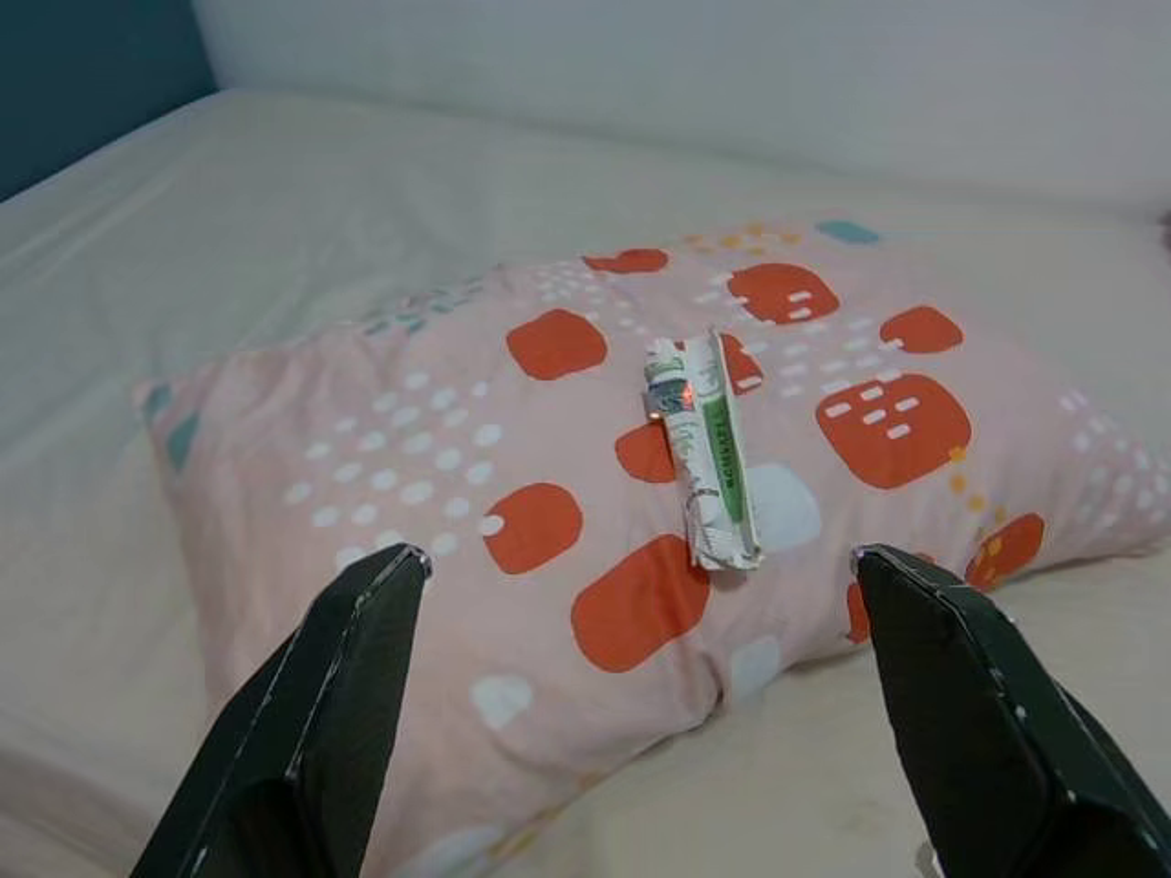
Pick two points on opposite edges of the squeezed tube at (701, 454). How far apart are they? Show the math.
Actual span ≈ 3.5 cm
Edges: (674, 461), (742, 446)
Span in the image = √((742 - 674)² + (461 - 446)²) = 70 px
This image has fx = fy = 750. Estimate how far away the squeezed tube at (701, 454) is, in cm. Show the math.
Distance = focal length · actual span / span in the image = 750 · 3.5 / 70 = 37.5 cm
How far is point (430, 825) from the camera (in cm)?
33.0
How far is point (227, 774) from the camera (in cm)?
6.8
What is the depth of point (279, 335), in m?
0.721
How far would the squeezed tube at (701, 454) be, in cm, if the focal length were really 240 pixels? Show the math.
Distance = focal length · actual span / span in the image = 240 · 3.5 / 70 = 12.0 cm
